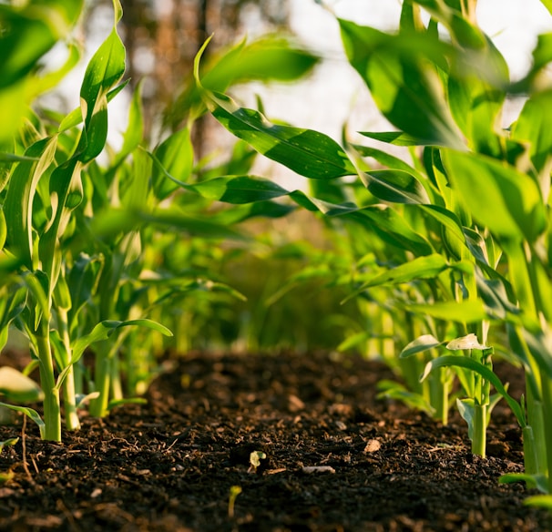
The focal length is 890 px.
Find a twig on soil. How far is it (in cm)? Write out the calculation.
Location: (25, 451)
Endpoints: (23, 416), (31, 483)
Size in pixels = sqrt((31 - 23)^2 + (483 - 416)^2) = 67 px
Physical size ≈ 5.1 cm
Depth = focal length * physical size / size in pixels = 890 * 5.1 / 67 = 67.7 cm
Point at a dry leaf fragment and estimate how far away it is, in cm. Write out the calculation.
Location: (318, 469)
Endpoints: (302, 469), (334, 469)
Size in pixels = 334 - 302 = 32 px
Physical size ≈ 2.6 cm
Depth = focal length * physical size / size in pixels = 890 * 2.6 / 32 = 72.3 cm
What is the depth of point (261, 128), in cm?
71.7
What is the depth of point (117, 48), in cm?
74.2
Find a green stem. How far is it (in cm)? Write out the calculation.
Location: (69, 375)
Endpoints: (62, 308), (73, 430)
Size in pixels = sqrt((73 - 62)^2 + (430 - 308)^2) = 122 px
Physical size ≈ 11.4 cm
Depth = focal length * physical size / size in pixels = 890 * 11.4 / 122 = 83.2 cm
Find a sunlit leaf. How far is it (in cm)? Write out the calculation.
Location: (403, 81)
Endpoints: (342, 19), (457, 148)
Size in pixels = sqrt((457 - 342)^2 + (148 - 19)^2) = 173 px
Physical size ≈ 12.0 cm
Depth = focal length * physical size / size in pixels = 890 * 12.0 / 173 = 61.7 cm
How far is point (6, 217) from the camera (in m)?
0.705
